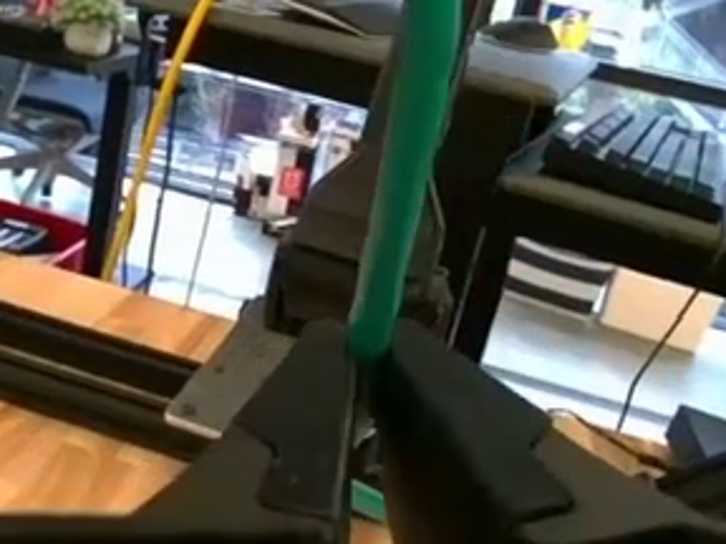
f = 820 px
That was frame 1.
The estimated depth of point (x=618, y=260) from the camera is 0.731 m.
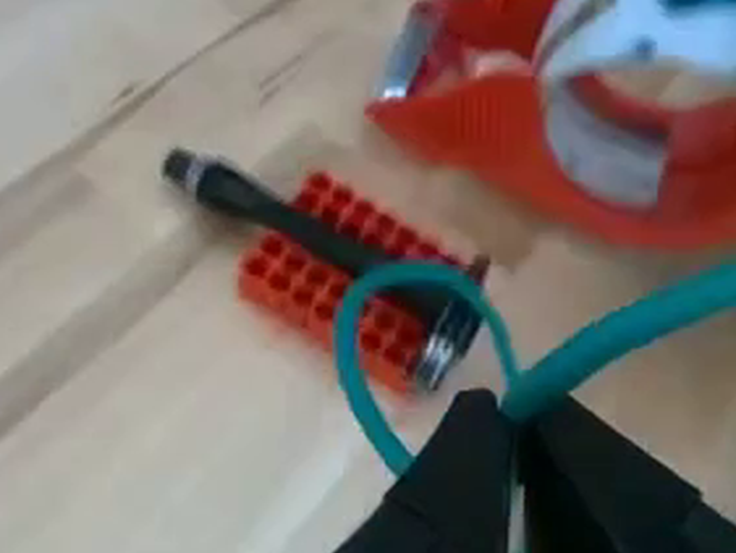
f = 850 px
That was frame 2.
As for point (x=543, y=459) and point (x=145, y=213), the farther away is point (x=145, y=213).
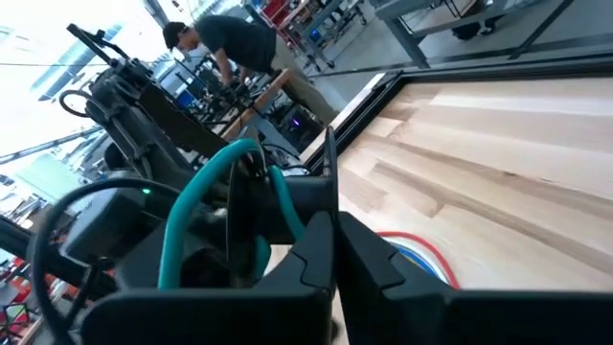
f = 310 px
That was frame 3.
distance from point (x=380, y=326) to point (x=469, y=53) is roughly 2.633 m
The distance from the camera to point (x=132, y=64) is 0.407 m.
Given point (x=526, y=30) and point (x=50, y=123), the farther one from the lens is point (x=50, y=123).
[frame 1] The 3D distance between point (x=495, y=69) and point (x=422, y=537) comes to 0.730 m.
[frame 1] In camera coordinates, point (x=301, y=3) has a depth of 0.821 m.
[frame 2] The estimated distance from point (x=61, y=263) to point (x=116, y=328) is 0.026 m.
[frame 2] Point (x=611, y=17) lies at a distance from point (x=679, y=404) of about 0.129 m.
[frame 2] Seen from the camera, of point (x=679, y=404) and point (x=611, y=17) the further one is point (x=679, y=404).
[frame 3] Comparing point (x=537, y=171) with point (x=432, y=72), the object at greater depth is point (x=432, y=72).
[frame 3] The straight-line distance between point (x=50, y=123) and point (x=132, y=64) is 5.031 m.
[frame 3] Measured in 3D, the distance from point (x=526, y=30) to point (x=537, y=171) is 2.177 m.
